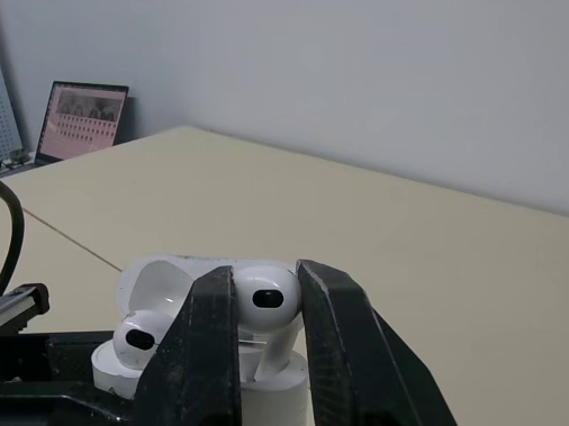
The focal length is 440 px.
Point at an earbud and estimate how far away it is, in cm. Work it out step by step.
Location: (140, 334)
Edge pixels: (123, 363), (152, 312)
Size in pixels = √((152 - 123)² + (363 - 312)²) = 59 px
Physical size ≈ 1.4 cm
Depth = focal length × physical size / size in pixels = 440 × 1.4 / 59 = 10.4 cm
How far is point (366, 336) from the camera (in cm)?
6.9
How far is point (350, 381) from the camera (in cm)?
6.3
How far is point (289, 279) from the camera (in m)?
0.098
